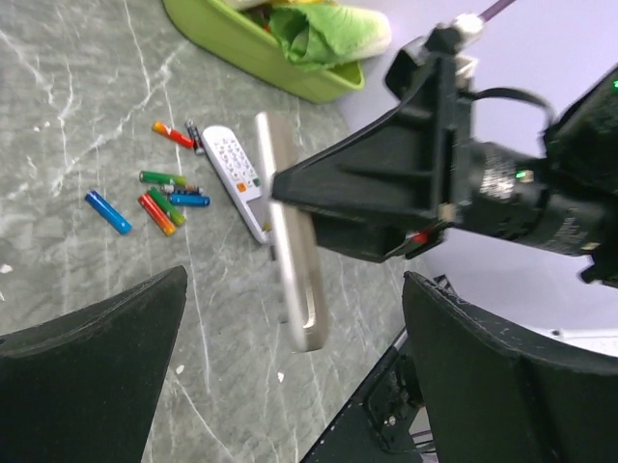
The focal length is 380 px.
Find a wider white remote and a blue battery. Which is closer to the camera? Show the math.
Wider white remote: pixel (228, 158), depth ≈ 41.8 cm
Blue battery: pixel (93, 198), depth ≈ 30.6 cm
Depths: 30.6 < 41.8
Answer: blue battery
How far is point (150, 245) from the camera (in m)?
0.333
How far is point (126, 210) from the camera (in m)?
0.330
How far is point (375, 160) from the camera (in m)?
0.197
